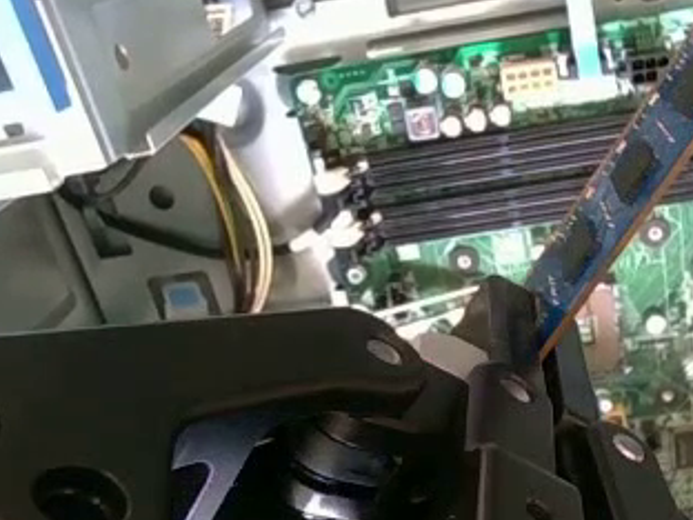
Which object lies further away from the lens, point (538,378) or point (312,123)?
Point (312,123)
Which sits in front relative to the camera, point (547,443) or the ram near (636,172)?
Point (547,443)
Tell me the distance from the viewpoint to point (12,325). Measure in cm. Round it.
33 cm
Kindly provide the distance between point (12,325) and the ram near (636,172). Measure in cm. Round it.
26 cm
Estimate depth: point (531,107). Measure in cm. Round it.
32 cm
How far into the scene is point (269,492), counting from the camera? Measure in cm. Round it.
11 cm
Give me the direct distance from point (269,492) to point (538,378). Measure in cm. Round it.
4 cm
